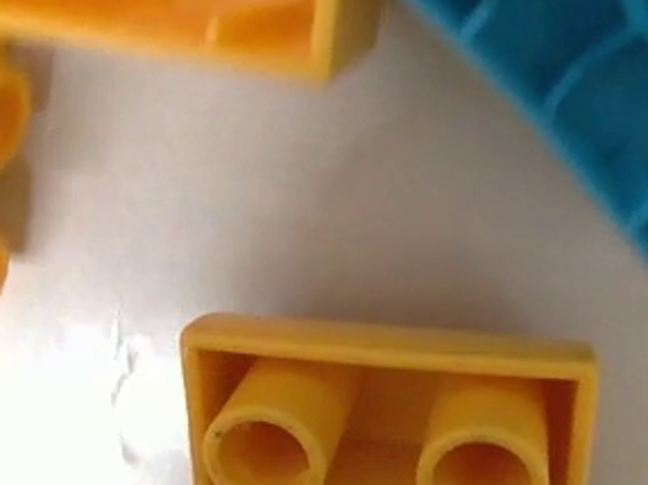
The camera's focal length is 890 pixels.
**Compute the depth of the point at 12,132 in camera coordinates. Use cm. Digits only.**
8.3

**Compute the depth of the point at 216,343 in camera coordinates. Use cm. Digits only.**
6.9

**Compute the depth of the point at 325,116 in camera coordinates. Use cm. Digits only.**
8.2

**Compute the depth of the point at 89,400 in camera coordinates. Use cm. Digits only.**
9.7

**Compute the depth of the point at 7,298 in camera coordinates. Use cm. Digits only.**
9.5

**Compute the depth of the point at 535,275 in camera coordinates. Use cm. Digits only.**
8.2

**Checking: how far is the point at 175,284 from my camera right now? Use cm. Digits only.**
9.0

